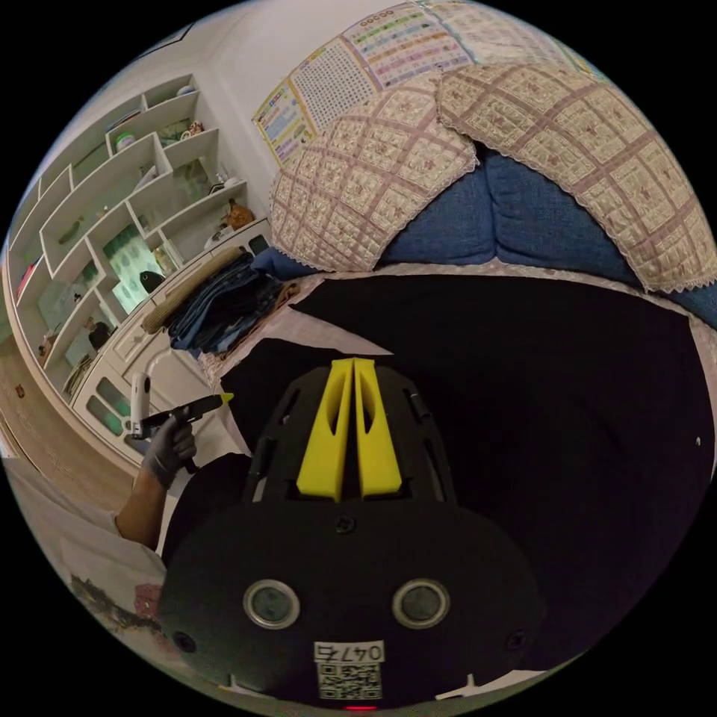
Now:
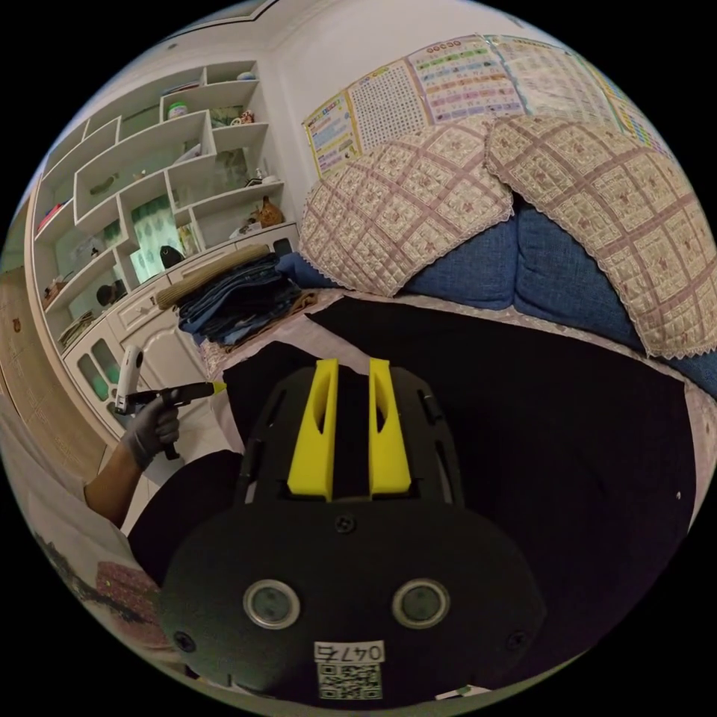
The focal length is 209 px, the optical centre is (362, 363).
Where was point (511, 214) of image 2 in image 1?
[477, 164]
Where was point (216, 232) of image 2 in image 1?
[192, 245]
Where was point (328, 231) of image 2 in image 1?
[297, 218]
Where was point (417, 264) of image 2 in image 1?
[389, 233]
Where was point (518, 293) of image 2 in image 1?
[499, 242]
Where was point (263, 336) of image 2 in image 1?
[253, 336]
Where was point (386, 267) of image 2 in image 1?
[359, 241]
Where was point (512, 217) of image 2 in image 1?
[478, 167]
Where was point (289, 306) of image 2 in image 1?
[273, 301]
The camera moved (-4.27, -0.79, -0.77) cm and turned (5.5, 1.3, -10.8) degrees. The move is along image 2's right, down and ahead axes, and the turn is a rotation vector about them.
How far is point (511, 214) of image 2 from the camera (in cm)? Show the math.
In image 1: (477, 164)
Lens distortion: too large to triangulate
Depth by eye ≈ 48.6 cm
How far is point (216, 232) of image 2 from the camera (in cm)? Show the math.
In image 1: (192, 245)
Lens distortion: too large to triangulate
Depth by eye ≈ 165.9 cm
